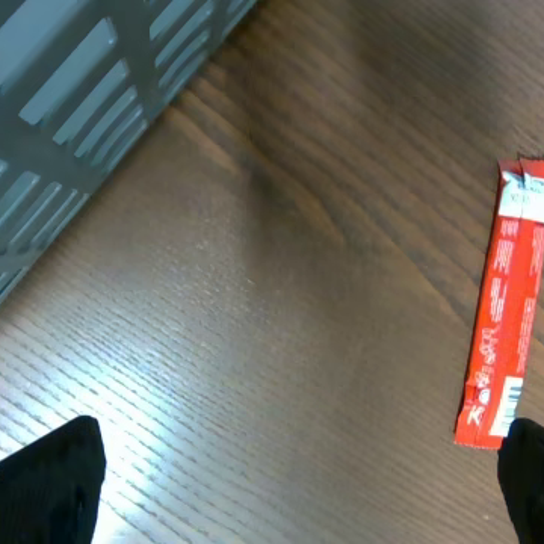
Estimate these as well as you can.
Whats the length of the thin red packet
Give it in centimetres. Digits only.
16
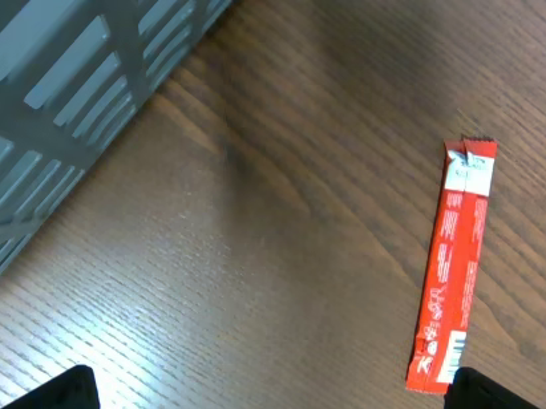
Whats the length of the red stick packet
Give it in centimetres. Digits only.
16
